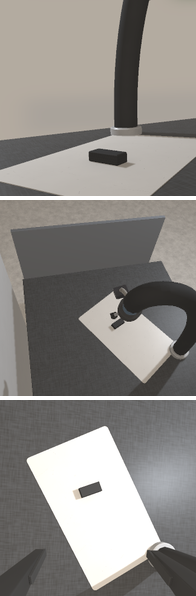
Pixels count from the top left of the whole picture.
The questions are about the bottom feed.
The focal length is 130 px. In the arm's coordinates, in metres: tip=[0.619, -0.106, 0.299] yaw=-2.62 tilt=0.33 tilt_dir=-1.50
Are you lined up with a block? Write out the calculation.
Block: pixel (90, 489)
Going straight down, the gripper lands at: (73, 524)
Error right in the picture ≈ 0.049 m
Error up in the picture ≈ 0.102 m
Picture right, in the arm's axes = (cos(yaw), sin(yaw)) = (cos(-2.62), sin(-2.62)) = (-0.867, -0.498)
Picture up, in the arm's axes = (-sin(yaw), cos(yaw)) = (0.498, -0.867)
Move = error right × picture right + error up × picture up = 0.049 × (-0.867, -0.498) + 0.102 × (0.498, -0.867) = (0.008, -0.113) m
Target = tip + move = (0.619, -0.106) + (0.008, -0.113) = (0.627, -0.219) m
Length of the move = √(0.008² + (-0.113)²) = 0.113 m
Lined up (within 0.02 m)? 0.113 ≥ 0.02, so no
